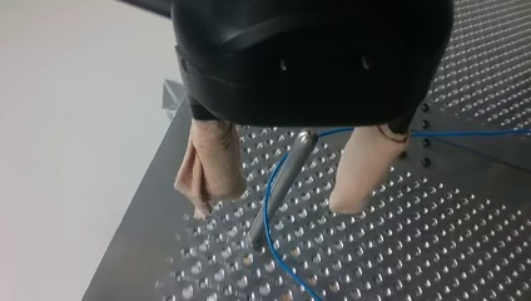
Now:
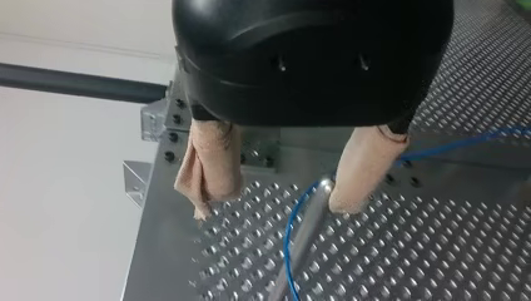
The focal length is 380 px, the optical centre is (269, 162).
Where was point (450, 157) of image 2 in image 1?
[473, 148]
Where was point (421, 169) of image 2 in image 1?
[438, 152]
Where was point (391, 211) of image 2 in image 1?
[392, 182]
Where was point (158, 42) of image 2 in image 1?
out of view
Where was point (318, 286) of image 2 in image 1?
[301, 228]
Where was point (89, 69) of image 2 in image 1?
out of view
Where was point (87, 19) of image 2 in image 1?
out of view
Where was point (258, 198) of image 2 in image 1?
[271, 141]
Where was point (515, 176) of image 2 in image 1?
out of view
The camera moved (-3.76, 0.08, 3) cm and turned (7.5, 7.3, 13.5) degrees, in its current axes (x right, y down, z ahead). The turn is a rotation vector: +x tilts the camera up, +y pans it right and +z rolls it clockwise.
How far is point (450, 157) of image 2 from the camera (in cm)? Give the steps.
In image 1: (473, 148)
Lens distortion: small
With the camera's turn undone = (473, 148) rotated by (-7.5, -7.3, -13.5) degrees = (411, 158)
Shift in x = 411 − 450 = -39 px
Pixels from centre = 411 − 269 = 142 px
Depth = (focal length × move right − pixels from centre × move ahead) ÷ shift = (380 × (-3.76) − 142 × 3) ÷ (-39) = (-1428.8 − 426) ÷ (-39) = -1854.8 ÷ (-39) = 47.6 cm
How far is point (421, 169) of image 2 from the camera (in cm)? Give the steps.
In image 1: (438, 152)
Lens distortion: small
With the camera's turn undone = (438, 152) rotated by (-7.5, -7.3, -13.5) degrees = (382, 169)
Shift in x = 382 − 421 = -39 px
Pixels from centre = 382 − 269 = 113 px
Depth = (focal length × move right − pixels from centre × move ahead) ÷ shift = (380 × (-3.76) − 113 × 3) ÷ (-39) = (-1428.8 − 339) ÷ (-39) = -1767.8 ÷ (-39) = 45.3 cm
